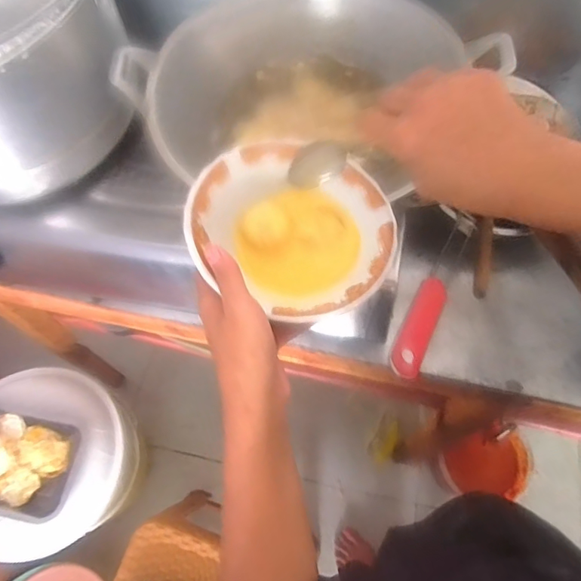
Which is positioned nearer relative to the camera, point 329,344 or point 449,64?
point 449,64

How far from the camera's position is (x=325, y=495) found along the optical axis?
125.0 centimetres

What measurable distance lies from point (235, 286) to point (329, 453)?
40.70 inches

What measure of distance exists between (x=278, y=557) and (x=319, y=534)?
3.239 ft

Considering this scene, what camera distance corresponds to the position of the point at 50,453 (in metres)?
0.94

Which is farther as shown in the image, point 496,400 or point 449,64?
point 496,400

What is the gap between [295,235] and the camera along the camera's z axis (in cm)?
43.2

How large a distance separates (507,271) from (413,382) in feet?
0.71

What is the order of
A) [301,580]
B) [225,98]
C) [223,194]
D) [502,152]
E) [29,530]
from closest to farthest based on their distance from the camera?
[502,152]
[301,580]
[223,194]
[225,98]
[29,530]

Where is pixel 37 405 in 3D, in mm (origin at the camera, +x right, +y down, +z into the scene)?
(-495, 225, 969)

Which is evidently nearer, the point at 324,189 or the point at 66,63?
the point at 324,189

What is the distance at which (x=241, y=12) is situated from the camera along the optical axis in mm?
642

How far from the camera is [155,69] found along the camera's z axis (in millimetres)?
565

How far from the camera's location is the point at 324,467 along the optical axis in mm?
1277

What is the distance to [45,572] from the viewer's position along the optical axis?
1116mm

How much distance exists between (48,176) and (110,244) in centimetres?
13.1

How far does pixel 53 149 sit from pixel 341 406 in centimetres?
93.2

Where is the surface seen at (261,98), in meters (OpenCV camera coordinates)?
(-0.038, -0.249, 0.641)

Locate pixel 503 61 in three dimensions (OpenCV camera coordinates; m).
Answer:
(0.224, -0.240, 0.519)

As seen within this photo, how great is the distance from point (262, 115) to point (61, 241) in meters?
0.34

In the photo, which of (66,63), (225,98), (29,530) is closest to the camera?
(66,63)

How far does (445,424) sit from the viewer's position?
872mm

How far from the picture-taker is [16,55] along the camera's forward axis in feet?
1.51
